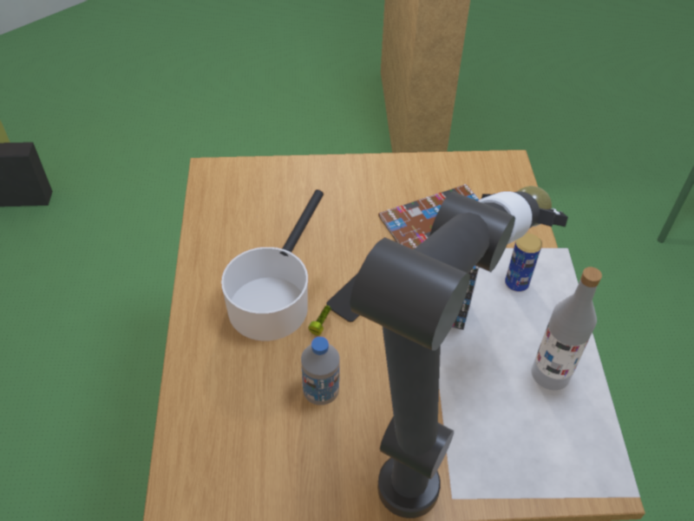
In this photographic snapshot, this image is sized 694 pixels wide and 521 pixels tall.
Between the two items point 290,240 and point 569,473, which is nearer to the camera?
point 569,473

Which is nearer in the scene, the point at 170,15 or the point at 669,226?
the point at 669,226

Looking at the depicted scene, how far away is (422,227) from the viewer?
1.661m

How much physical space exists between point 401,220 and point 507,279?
285 mm

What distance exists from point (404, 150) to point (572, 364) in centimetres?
153.1

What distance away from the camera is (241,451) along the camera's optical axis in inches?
51.34

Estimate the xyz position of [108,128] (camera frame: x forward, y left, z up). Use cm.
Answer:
(321.2, 105.0, 58.3)

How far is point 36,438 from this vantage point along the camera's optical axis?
222.9 centimetres

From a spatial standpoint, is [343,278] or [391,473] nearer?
[391,473]

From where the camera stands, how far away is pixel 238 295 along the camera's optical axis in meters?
1.531

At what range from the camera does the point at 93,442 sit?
2.224 meters

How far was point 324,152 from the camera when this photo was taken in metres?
3.126

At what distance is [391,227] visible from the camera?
165.9 cm

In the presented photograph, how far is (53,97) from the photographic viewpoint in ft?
10.989

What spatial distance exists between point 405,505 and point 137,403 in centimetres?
134.6

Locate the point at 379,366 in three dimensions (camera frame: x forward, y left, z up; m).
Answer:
(1.425, -0.064, -0.208)

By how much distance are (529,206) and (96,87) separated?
282.5cm
